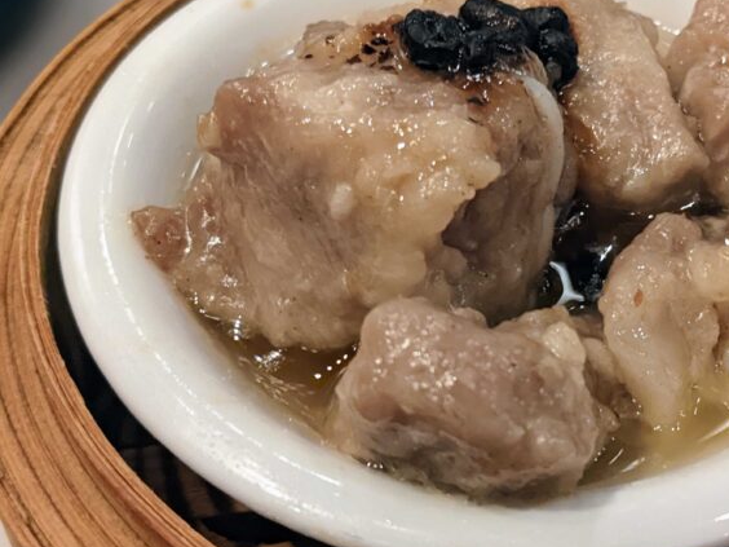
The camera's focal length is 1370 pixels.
how far away is the steamed spare rib at (x=361, y=190) from the camera in this shot
Round it.
Answer:
About 16 cm.
How far is the surface at (x=256, y=133) from where the picture was taken? Round it.
Answer:
About 16 cm.
camera to the surface at (x=623, y=179) distance pls
Round it.
Answer:
About 18 cm.
From this vantage point, how far off is the surface at (x=263, y=182)? Round it.
Answer:
About 17 cm.
Estimate depth: the surface at (x=25, y=252). Round it.
Answer:
About 18 cm.
Measure the surface at (x=623, y=179) to the surface at (x=263, y=182), straight line. Round it.
Answer:
About 5 cm.
